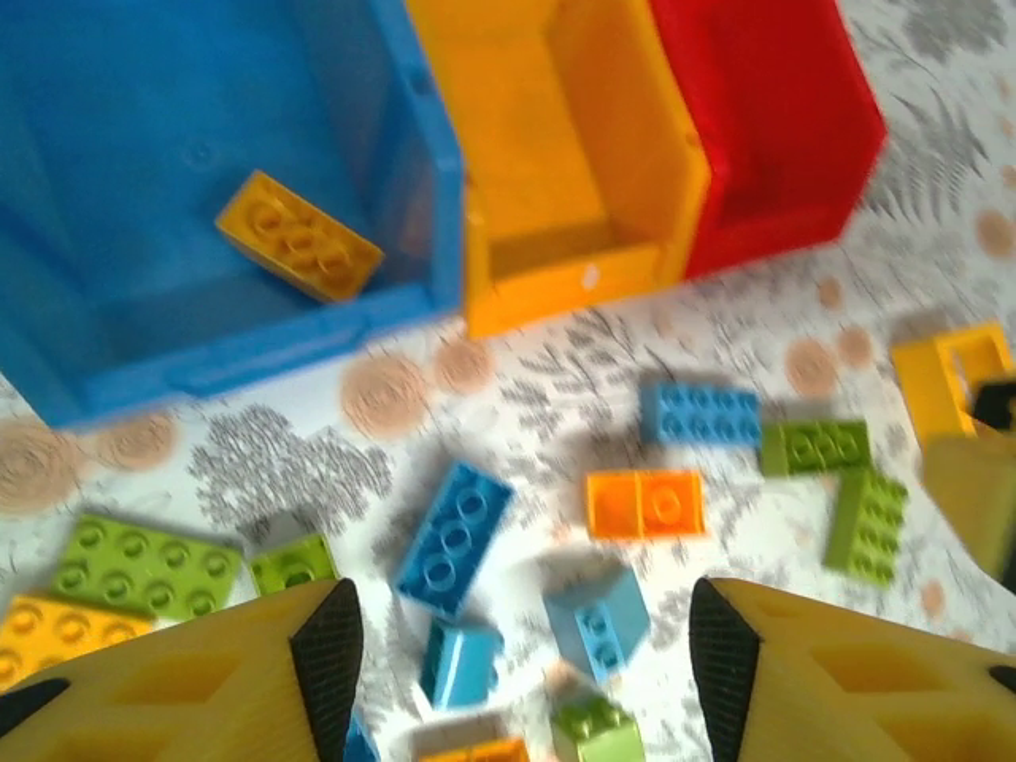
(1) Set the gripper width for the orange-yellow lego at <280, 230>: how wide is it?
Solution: 1.4 inches or so.
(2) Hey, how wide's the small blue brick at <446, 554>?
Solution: Something like 1.2 inches.
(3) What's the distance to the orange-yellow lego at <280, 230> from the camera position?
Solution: It's roughly 10.6 inches from the lens.
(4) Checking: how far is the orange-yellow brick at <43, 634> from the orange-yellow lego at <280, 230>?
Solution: It's about 7.0 inches.
